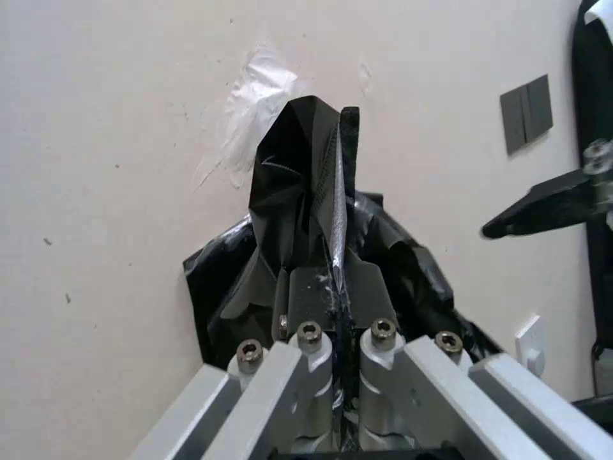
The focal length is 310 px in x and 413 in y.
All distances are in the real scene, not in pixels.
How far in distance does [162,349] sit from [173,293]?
0.148ft

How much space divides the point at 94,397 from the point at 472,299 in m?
0.598

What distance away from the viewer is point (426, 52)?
1.735 feet

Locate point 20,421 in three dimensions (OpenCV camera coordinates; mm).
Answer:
(-256, 126, 277)

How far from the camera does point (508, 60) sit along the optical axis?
65.9 centimetres

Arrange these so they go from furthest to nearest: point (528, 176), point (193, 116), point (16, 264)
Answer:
1. point (528, 176)
2. point (193, 116)
3. point (16, 264)

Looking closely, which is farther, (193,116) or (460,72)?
(460,72)

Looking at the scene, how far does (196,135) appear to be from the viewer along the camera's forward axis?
34.9 centimetres

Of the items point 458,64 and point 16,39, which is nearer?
point 16,39

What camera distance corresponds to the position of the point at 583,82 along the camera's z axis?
835 mm

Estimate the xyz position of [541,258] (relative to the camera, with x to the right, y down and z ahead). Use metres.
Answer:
(0.559, 0.044, 0.732)

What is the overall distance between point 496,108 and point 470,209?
18.5 centimetres

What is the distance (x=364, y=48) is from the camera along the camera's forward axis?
0.464m

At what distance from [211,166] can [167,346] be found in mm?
156

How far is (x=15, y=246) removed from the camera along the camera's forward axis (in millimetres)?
275

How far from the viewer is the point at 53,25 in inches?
11.35

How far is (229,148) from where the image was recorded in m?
0.366

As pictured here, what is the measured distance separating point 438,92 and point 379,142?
0.159m

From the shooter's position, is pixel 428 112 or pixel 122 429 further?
pixel 428 112

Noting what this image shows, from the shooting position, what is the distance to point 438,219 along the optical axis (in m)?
0.542

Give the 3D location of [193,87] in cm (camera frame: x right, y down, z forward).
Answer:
(-12.5, -12.3, 34.8)

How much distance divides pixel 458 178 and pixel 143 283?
52.4 centimetres

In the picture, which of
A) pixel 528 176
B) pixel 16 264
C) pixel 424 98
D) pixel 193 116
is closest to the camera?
pixel 16 264
